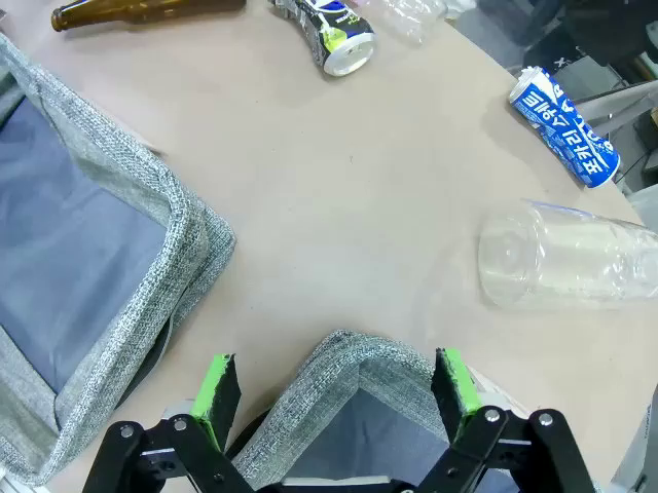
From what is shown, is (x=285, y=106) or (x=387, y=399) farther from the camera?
(x=285, y=106)

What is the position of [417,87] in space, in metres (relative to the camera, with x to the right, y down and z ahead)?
(0.081, -0.153, 0.310)

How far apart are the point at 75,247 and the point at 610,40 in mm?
1290

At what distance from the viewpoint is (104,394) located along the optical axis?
0.162m

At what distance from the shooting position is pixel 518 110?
324 millimetres

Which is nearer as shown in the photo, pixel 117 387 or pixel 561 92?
pixel 117 387

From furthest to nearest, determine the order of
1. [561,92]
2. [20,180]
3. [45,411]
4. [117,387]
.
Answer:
[561,92] > [20,180] > [45,411] > [117,387]

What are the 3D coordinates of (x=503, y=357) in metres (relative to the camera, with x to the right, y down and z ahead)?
(0.148, 0.087, 0.284)

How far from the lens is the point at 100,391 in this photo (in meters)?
0.155

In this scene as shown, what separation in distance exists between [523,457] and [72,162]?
1.120ft

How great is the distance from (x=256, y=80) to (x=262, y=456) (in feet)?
0.919

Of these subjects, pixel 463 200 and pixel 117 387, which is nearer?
pixel 117 387

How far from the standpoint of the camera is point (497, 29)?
1.389 metres

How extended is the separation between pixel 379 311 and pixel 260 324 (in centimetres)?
8.8

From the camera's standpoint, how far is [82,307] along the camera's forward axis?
236 millimetres

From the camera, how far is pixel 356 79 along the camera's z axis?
30.1 cm

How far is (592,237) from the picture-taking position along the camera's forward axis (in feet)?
0.801

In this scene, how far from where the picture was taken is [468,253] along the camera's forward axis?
29.2cm

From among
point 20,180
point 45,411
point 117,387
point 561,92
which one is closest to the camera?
point 117,387

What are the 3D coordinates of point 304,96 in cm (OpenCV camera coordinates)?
(-2.1, -13.4, 29.1)

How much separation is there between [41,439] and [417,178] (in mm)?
379

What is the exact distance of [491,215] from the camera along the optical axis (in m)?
0.302

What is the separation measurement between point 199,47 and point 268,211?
17.1 centimetres
